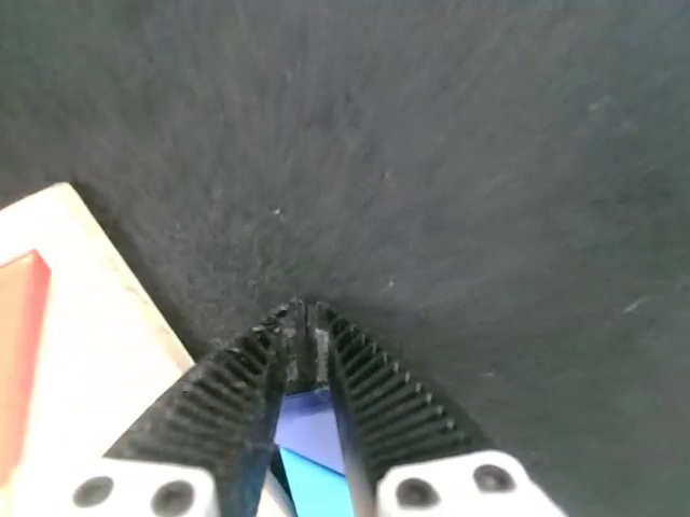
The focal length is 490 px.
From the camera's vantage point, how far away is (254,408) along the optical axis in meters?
0.09

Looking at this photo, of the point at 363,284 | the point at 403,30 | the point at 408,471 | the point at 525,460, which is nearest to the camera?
the point at 408,471

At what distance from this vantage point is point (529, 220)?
4.90 inches

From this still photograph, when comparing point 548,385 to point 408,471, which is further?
point 548,385

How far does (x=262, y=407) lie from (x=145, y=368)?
0.05m

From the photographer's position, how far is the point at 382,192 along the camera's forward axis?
0.12m

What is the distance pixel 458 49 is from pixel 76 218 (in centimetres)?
9.4

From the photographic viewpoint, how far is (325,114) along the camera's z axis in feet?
0.36

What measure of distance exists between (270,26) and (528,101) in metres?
0.06

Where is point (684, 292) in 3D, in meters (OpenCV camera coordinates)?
(0.096, 0.012, 0.137)

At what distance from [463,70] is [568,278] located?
0.06 m

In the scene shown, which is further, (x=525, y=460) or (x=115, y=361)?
(x=525, y=460)

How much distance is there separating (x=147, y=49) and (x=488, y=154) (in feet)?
0.26

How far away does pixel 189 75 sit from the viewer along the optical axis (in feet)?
0.34

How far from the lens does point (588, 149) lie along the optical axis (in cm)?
11.9

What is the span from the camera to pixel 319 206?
118 mm

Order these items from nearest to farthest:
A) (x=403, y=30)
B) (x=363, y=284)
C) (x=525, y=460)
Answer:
(x=403, y=30)
(x=363, y=284)
(x=525, y=460)

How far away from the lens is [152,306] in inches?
4.82

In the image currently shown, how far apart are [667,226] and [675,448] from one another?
0.261ft

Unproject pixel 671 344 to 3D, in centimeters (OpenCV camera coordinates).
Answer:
(9.7, 2.7, 14.3)

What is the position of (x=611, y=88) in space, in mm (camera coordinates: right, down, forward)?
(64, -38, 115)

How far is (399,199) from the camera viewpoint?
0.391 ft

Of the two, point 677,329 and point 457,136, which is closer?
point 457,136
